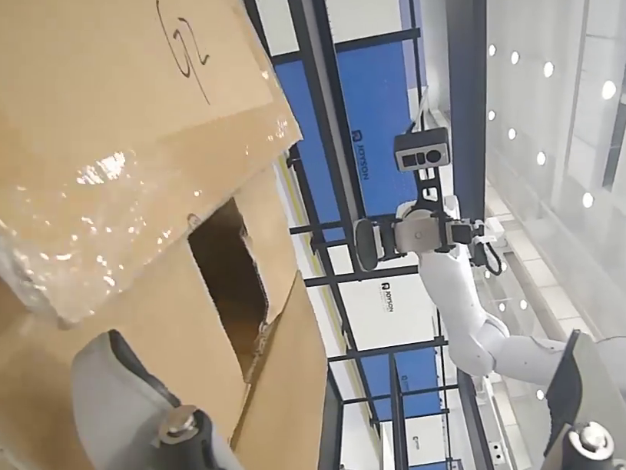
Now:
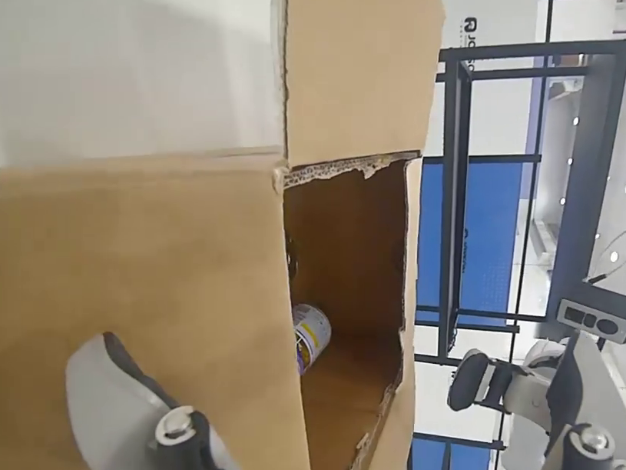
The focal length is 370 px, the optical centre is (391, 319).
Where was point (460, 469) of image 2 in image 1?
[409, 373]
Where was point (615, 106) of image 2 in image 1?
out of view
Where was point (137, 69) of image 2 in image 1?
out of view
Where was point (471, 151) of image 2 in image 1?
[336, 38]
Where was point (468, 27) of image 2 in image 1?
out of view
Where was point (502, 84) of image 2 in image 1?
out of view
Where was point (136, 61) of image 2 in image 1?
out of view
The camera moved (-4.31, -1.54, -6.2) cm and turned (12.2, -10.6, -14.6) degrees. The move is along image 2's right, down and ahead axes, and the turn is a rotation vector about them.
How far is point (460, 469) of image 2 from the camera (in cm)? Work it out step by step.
Same point in image 1: (409, 373)
Lens distortion: small
Without the rotation = (409, 373) rotated by (-12.2, 10.6, 14.6) degrees = (455, 471)
Disparity in x = 455 - 460 = -5 px, too small to triangulate
Depth by eye ≈ 325.1 cm
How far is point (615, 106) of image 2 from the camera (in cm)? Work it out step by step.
Same point in image 1: out of view, so can't triangulate
Depth by eye ≈ 72.9 cm
